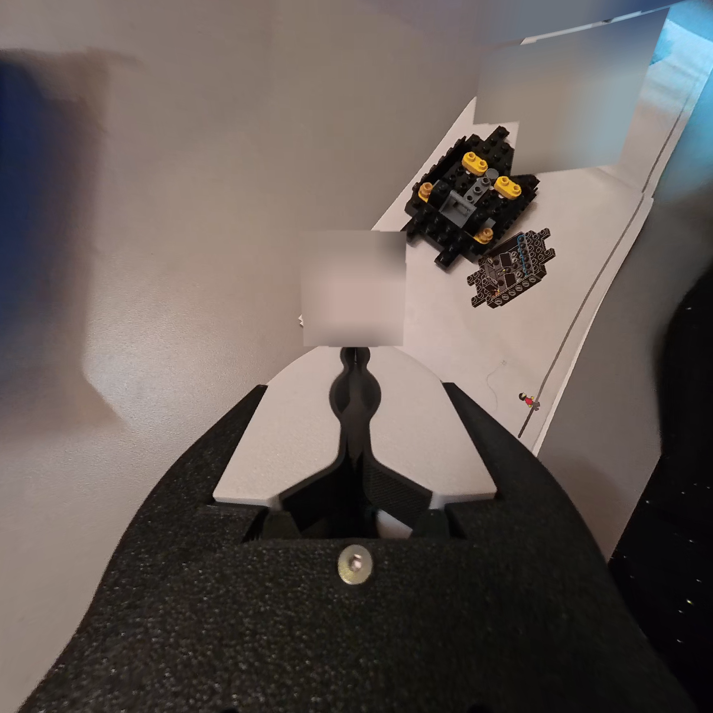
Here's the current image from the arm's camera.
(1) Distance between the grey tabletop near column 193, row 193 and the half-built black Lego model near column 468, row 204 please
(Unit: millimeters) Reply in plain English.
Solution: My estimate is 146 mm.
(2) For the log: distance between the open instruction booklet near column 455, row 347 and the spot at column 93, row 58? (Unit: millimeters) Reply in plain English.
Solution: I get 273 mm.
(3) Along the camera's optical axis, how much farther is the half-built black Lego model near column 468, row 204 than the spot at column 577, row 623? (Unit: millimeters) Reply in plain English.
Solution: The half-built black Lego model near column 468, row 204 sits 109 mm further back.
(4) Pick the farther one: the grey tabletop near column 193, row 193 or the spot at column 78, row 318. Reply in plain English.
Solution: The grey tabletop near column 193, row 193 is deeper.
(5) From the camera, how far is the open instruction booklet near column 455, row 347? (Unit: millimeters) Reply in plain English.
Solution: It's roughly 152 mm from the lens.
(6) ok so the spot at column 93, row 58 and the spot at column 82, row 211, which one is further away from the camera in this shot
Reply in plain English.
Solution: I think the spot at column 93, row 58.
